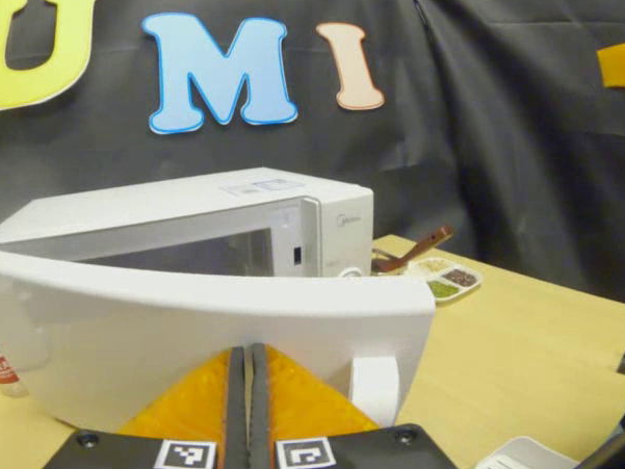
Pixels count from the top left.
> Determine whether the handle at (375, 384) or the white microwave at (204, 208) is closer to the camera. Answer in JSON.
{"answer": "handle"}
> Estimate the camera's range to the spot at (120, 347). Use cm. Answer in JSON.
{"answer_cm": 15.7}
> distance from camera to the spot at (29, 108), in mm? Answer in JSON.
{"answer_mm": 399}
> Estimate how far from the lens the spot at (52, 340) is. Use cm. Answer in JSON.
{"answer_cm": 15.8}
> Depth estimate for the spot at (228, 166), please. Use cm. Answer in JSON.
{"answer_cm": 68.9}
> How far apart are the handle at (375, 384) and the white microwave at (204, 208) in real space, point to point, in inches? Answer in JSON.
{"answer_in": 9.6}
